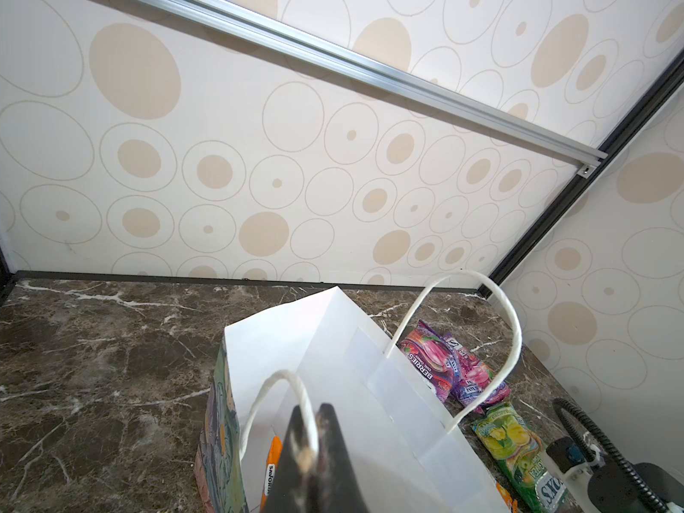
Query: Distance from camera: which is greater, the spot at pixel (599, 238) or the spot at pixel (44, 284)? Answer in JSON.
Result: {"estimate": "spot at pixel (599, 238)"}
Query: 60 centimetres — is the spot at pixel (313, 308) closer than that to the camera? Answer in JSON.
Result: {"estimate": true}
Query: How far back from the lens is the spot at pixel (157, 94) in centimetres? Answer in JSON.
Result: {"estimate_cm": 37.4}
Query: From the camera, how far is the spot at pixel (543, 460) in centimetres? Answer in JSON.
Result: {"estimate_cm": 44.4}
